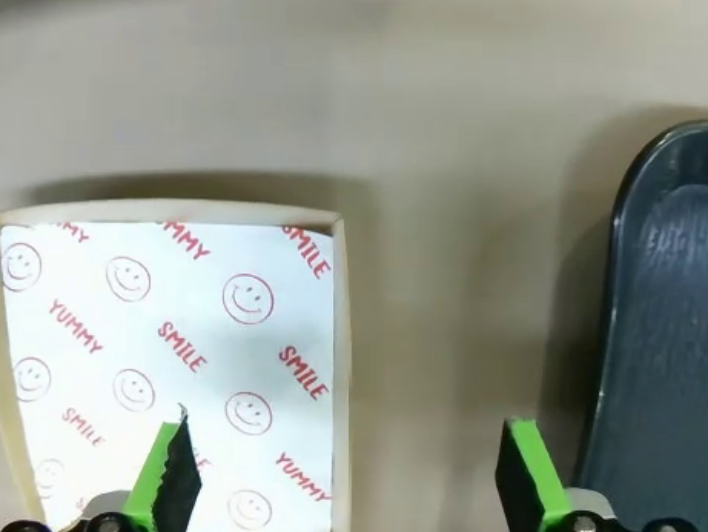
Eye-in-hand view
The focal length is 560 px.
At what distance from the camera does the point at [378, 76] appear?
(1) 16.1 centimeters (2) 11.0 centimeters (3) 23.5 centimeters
(1)
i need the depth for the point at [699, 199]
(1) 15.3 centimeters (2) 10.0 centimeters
(1)
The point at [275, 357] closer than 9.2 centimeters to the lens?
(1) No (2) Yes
(1)
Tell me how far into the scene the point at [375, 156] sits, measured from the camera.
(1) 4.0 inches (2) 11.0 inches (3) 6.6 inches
(3)
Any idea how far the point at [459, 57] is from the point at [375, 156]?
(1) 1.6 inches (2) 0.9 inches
(1)
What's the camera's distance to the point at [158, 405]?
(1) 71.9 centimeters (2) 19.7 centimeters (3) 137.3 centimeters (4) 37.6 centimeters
(2)
